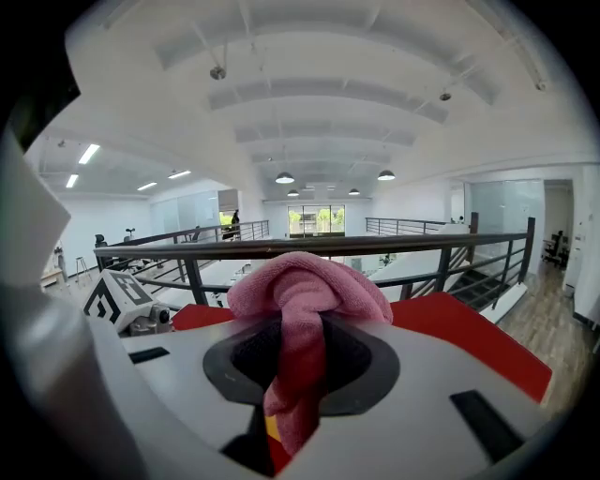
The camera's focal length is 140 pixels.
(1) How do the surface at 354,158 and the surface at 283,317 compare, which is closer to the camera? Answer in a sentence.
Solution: That would be the surface at 283,317.
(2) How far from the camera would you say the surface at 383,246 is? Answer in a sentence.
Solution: I'd estimate 571 mm.
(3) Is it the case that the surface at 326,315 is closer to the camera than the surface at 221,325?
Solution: no
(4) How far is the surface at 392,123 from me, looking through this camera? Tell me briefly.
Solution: 2706 mm from the camera.
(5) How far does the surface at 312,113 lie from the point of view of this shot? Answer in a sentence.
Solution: The surface at 312,113 sits about 2788 mm away.
